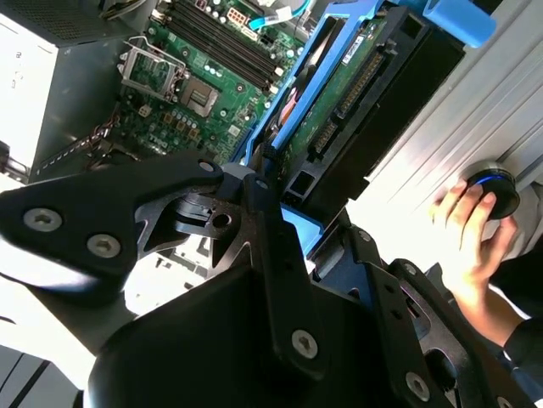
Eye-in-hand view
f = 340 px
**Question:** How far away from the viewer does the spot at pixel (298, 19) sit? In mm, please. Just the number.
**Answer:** 362

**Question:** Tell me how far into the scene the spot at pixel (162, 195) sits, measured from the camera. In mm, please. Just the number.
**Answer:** 91

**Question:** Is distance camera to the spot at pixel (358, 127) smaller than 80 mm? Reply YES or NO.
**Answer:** NO

